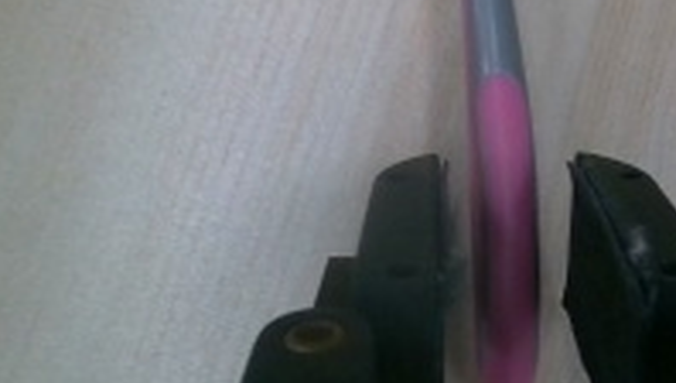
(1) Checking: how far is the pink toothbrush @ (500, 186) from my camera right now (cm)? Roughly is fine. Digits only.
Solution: 9
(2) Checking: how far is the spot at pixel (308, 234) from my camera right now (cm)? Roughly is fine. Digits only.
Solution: 12
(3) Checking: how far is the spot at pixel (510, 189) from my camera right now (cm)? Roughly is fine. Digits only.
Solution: 9
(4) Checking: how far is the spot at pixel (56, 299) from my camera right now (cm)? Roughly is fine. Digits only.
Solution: 12
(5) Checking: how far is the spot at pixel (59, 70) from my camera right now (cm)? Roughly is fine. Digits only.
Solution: 12
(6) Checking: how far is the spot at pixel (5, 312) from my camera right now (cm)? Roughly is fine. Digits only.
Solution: 12
